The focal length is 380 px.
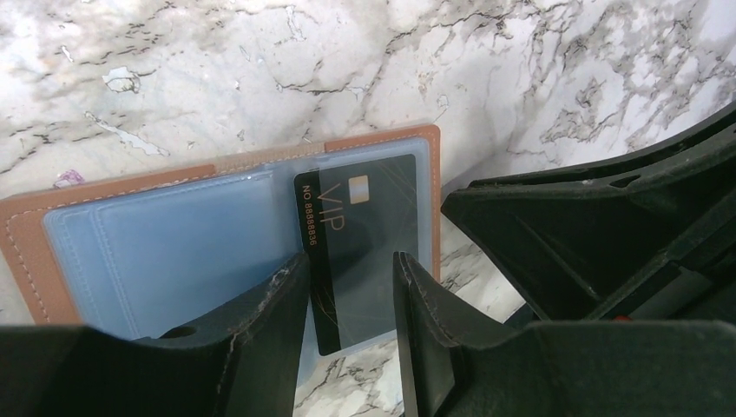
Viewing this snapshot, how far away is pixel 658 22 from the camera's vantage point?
275 millimetres

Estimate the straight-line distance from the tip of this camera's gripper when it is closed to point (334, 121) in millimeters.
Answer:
56

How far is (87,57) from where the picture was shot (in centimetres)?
10.4

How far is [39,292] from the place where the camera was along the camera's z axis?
0.11m

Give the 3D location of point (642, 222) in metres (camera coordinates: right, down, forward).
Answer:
(0.088, 0.003, 0.122)

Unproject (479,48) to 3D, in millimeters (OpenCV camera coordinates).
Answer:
(53, -81, 184)

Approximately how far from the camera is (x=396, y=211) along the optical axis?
169 millimetres

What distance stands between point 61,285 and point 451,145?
0.17 meters

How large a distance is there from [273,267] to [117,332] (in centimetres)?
5.4

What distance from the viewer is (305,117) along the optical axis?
145mm

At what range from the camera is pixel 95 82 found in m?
0.11

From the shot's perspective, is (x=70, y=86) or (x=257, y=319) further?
(x=70, y=86)

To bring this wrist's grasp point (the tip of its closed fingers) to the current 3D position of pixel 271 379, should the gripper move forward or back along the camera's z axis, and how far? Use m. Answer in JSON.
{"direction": "back", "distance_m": 0.063}

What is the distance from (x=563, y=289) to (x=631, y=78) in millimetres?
214

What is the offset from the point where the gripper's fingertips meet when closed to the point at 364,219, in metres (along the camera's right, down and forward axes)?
(0.004, -0.016, 0.011)

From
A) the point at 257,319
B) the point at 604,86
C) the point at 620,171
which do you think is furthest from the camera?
the point at 604,86

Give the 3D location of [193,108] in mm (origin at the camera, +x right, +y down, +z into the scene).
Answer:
(-58, -34, 122)

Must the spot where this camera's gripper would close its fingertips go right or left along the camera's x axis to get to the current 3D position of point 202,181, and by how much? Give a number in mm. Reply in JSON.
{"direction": "left", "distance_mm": 50}

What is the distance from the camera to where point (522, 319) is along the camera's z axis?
0.897 ft

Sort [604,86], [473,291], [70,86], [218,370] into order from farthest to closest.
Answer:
[604,86]
[473,291]
[70,86]
[218,370]

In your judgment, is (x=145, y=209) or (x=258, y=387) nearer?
(x=258, y=387)

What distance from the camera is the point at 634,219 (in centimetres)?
12.3

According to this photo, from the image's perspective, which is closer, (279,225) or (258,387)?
(258,387)

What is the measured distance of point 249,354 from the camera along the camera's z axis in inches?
2.77

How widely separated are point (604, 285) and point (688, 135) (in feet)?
0.21

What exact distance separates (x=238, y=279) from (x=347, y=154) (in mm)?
64

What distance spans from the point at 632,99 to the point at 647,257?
0.706 ft
